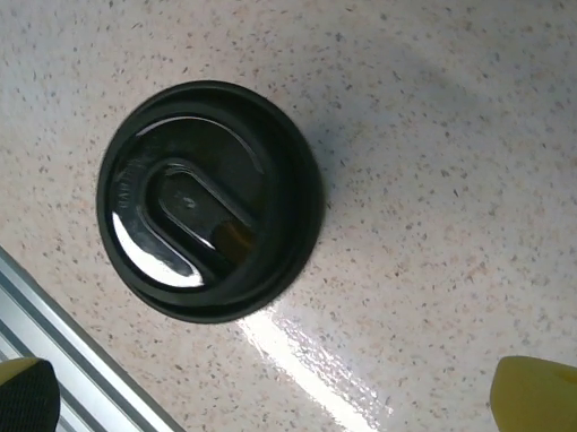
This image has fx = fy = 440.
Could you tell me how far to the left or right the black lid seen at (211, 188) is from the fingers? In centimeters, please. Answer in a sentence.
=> To line the gripper up with the black lid seen at (211, 188), it needs to move 1.9 centimeters to the left.
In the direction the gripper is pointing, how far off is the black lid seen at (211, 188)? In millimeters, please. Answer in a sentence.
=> The approach-axis offset between the TCP and the black lid seen at (211, 188) is 69 millimeters.
